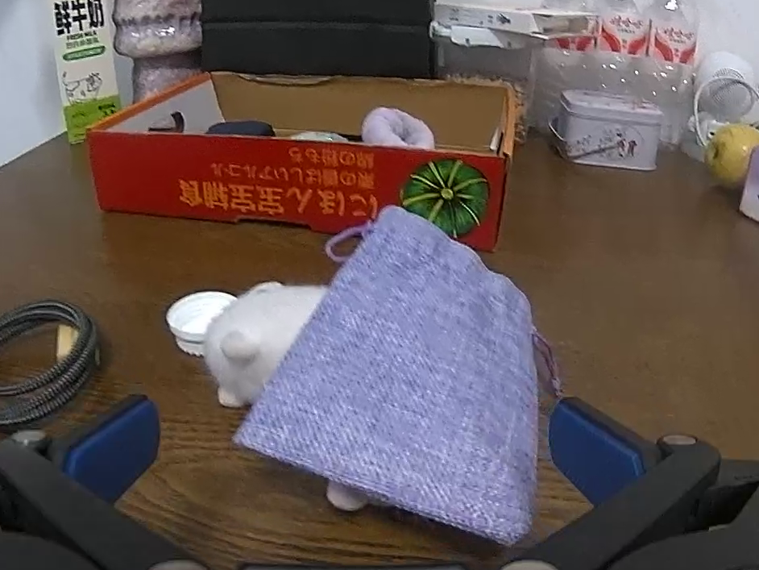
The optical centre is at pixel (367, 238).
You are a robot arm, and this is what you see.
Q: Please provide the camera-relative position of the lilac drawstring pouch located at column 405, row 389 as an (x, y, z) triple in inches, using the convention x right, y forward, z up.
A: (0.7, 7.9, -1.7)
